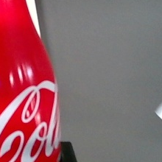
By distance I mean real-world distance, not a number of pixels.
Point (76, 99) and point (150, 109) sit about 10.0 cm from each other.
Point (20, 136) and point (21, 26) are 3.9 cm apart.
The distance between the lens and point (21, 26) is 9.9 cm.
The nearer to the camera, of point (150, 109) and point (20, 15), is point (20, 15).
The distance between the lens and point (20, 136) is 10.0 cm.
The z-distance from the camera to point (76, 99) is 41.6 cm.
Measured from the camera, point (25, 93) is 9.8 cm away.
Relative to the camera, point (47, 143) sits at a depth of 11.0 cm.
